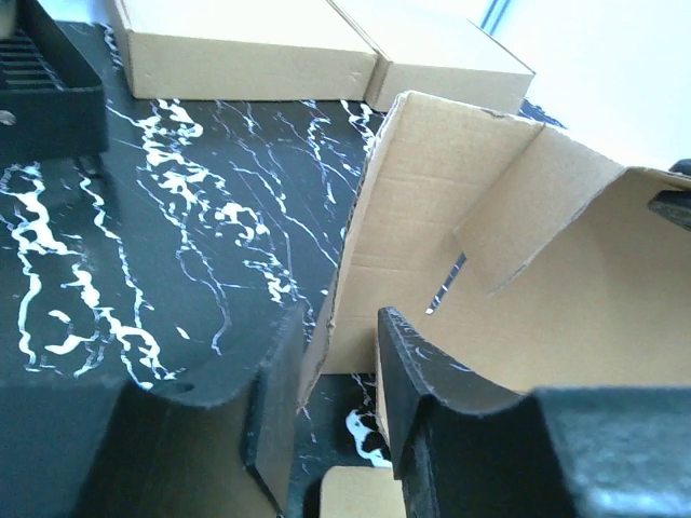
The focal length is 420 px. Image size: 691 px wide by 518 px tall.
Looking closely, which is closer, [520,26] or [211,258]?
[211,258]

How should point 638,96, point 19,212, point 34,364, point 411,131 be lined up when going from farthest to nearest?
point 638,96 → point 19,212 → point 34,364 → point 411,131

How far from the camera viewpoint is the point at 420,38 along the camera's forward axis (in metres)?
0.548

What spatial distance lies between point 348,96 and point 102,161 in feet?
0.954

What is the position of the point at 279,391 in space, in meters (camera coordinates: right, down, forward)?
(-0.015, 0.028, 0.090)

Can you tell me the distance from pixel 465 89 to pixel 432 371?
1.794 ft

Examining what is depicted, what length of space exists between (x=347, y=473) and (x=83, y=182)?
27.6 cm

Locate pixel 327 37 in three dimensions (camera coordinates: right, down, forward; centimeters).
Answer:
(-2.2, -25.1, 46.5)

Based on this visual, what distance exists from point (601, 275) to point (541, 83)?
65.8cm

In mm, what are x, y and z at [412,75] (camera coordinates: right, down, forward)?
(78, -223, 496)

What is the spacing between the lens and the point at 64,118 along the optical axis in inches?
10.84

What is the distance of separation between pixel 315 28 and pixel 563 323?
41.3 centimetres

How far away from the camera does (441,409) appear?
0.061 meters

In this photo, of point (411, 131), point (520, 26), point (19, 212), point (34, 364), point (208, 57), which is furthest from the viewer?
point (520, 26)

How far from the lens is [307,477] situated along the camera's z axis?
0.225 m

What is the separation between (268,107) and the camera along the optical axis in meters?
0.451

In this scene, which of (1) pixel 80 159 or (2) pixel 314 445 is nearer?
(2) pixel 314 445

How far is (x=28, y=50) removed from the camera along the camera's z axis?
1.261ft

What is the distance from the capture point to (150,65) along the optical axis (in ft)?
1.246

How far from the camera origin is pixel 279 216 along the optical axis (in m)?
0.349

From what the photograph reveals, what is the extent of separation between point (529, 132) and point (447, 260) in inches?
2.79

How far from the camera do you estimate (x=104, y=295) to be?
10.23 inches

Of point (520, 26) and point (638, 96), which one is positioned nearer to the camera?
point (638, 96)
